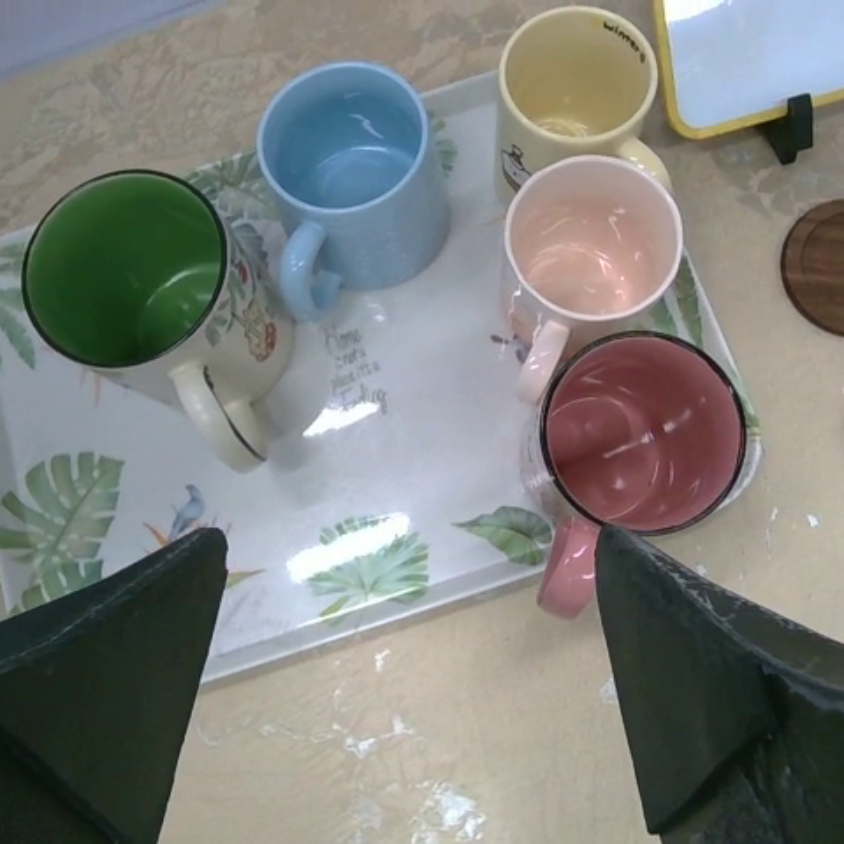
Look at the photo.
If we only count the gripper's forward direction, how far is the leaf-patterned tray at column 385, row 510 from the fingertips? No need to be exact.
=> 16 cm
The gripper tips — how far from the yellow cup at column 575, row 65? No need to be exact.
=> 34 cm
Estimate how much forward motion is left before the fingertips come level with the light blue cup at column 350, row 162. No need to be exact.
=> 34 cm
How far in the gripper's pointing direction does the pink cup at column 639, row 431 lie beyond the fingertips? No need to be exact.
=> 18 cm
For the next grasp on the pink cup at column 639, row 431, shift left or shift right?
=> right
